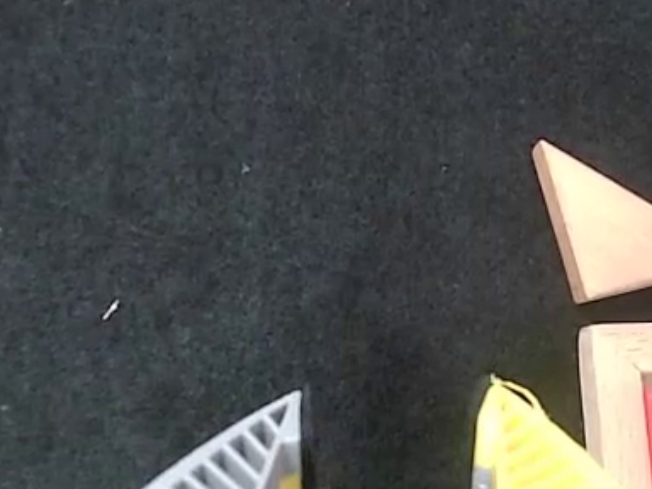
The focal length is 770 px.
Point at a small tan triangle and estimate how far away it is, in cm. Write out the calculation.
Pixel: (623, 247)
Edges: (579, 303), (642, 198)
Size in the image = √((642 − 579)² + (303 − 198)²) = 122 px
True size ≈ 2.5 cm
Depth = focal length × true size / size in the image = 770 × 2.5 / 122 = 15.8 cm
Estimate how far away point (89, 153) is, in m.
0.162
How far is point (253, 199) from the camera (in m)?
0.162
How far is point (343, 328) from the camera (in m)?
0.157
